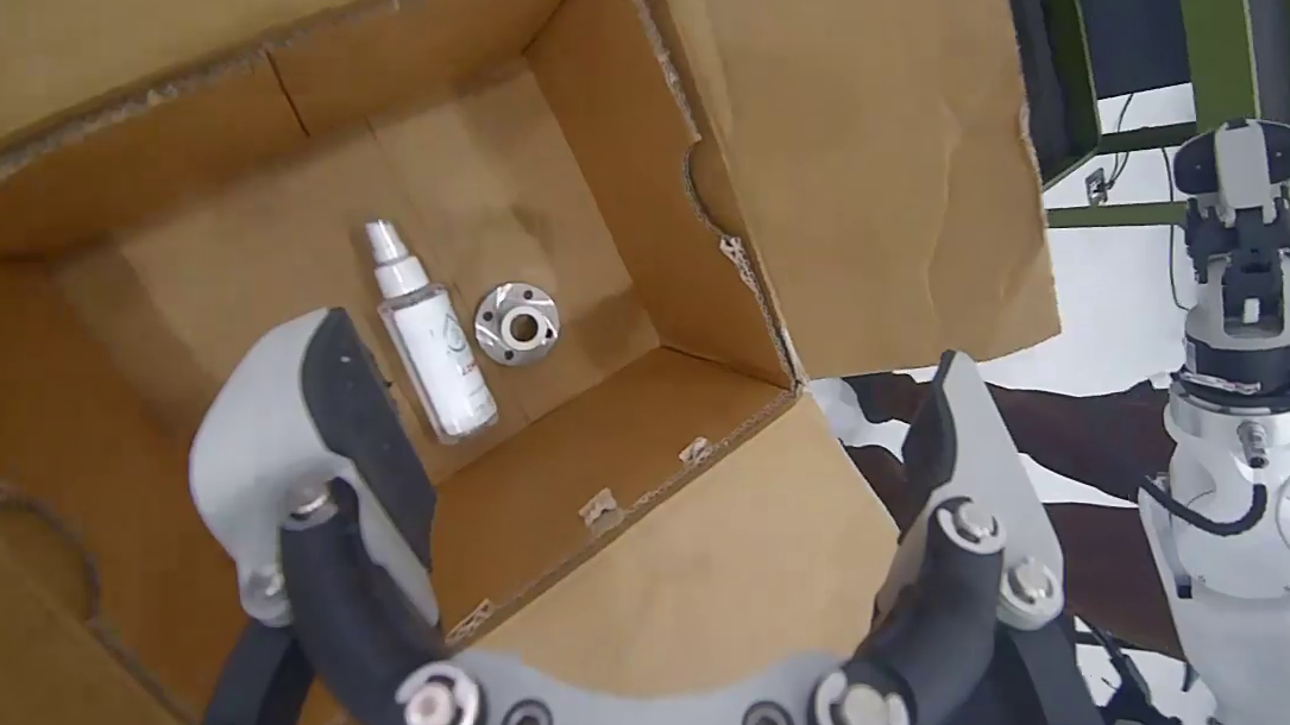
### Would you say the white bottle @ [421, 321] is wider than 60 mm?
No.

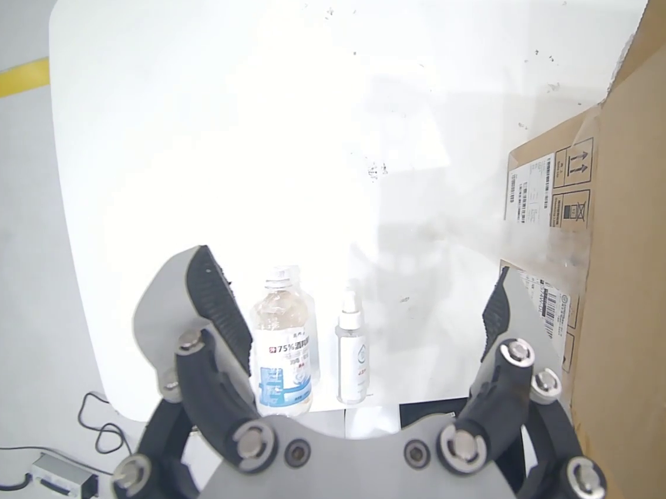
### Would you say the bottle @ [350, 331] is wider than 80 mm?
No.

